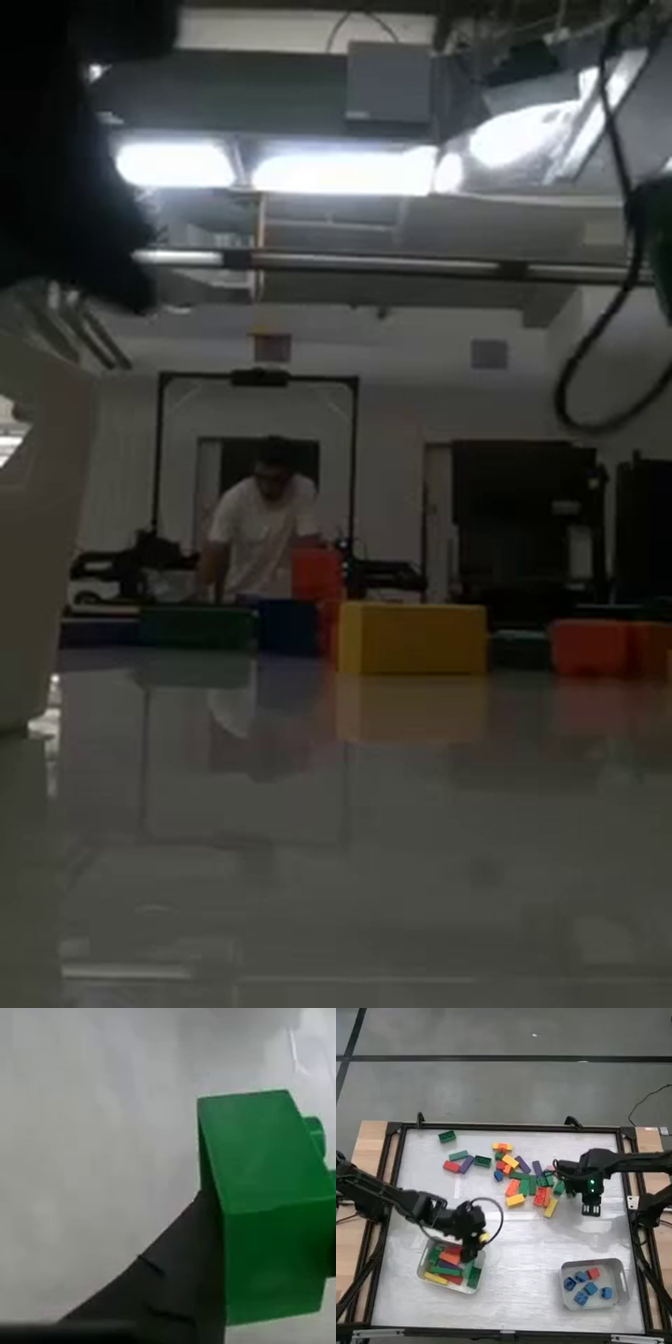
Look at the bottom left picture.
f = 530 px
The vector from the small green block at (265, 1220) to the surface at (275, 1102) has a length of 1.3 inches.
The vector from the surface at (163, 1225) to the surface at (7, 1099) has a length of 2.7 inches.
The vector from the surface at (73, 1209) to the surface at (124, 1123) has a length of 1.6 inches.
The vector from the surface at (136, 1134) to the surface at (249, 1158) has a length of 3.1 inches.
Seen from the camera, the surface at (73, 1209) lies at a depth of 7.5 inches.
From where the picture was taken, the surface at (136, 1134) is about 6.7 inches away.
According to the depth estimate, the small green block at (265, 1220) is 3.3 inches from the camera.
